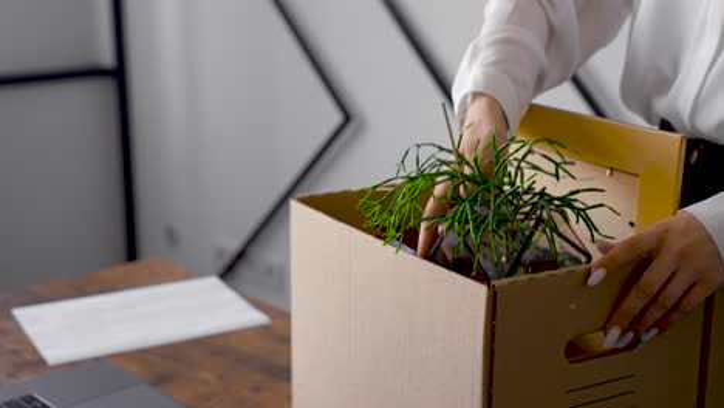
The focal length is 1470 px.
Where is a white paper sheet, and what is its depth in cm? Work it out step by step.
Pixel: (133, 320)
Edges: (25, 333), (263, 314)
Span in pixels = √((263 − 25)² + (333 − 314)²) = 239 px
True span ≈ 30.7 cm
Distance = focal length × true span ÷ span in pixels = 1470 × 30.7 ÷ 239 = 188.8 cm
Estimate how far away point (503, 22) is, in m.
1.62
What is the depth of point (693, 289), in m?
1.25
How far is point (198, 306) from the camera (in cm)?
192.4
